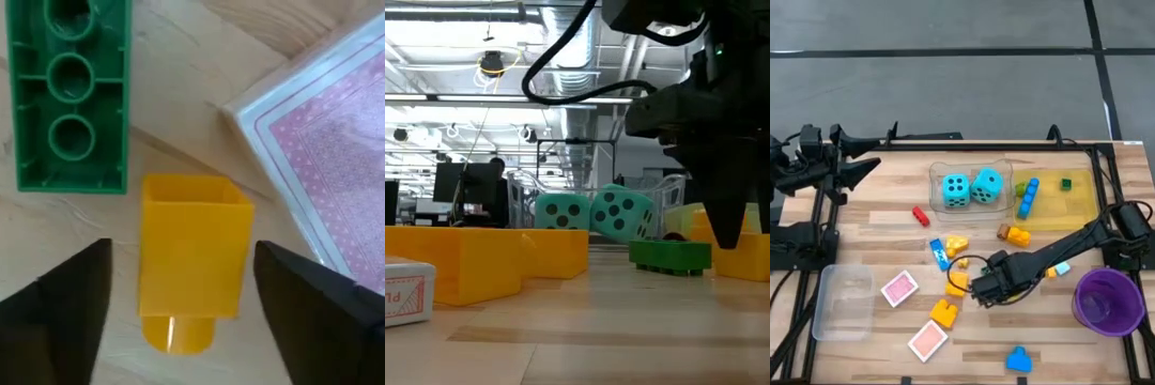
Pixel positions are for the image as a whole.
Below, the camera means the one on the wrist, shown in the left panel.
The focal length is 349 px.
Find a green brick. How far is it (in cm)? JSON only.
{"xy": [69, 97], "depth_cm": 9.5}
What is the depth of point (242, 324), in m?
0.145
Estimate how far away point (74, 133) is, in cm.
10.1
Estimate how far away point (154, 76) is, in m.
0.113
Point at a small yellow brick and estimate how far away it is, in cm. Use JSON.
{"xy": [191, 257], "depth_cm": 9.8}
